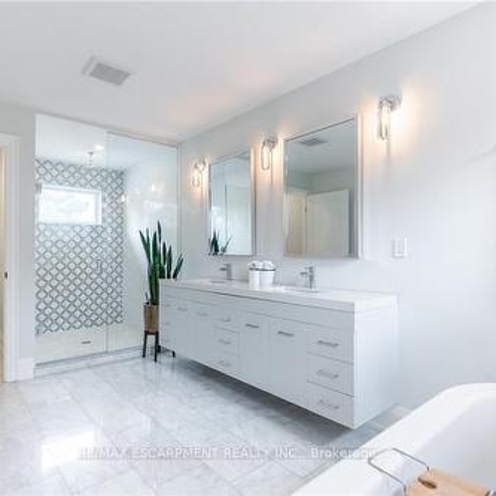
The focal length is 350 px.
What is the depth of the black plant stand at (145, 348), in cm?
370.7
